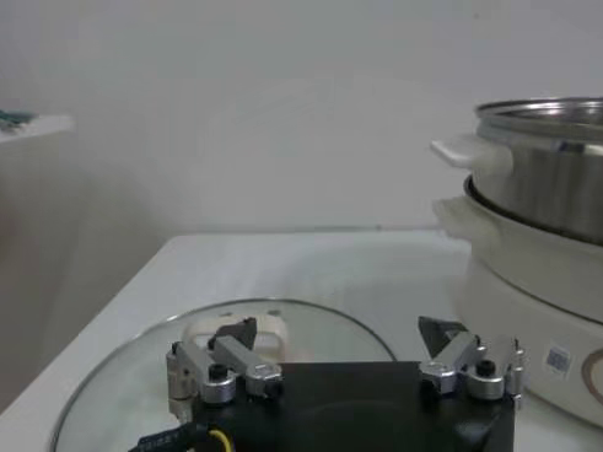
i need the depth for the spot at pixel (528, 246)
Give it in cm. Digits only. 28.5
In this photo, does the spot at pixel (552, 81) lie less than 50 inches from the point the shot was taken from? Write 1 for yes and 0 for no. 1
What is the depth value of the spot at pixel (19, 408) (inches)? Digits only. 13.6
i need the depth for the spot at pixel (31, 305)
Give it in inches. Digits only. 30.9
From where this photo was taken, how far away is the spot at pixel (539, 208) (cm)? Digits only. 27.2
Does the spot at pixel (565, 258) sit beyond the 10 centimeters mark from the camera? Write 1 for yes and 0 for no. 1
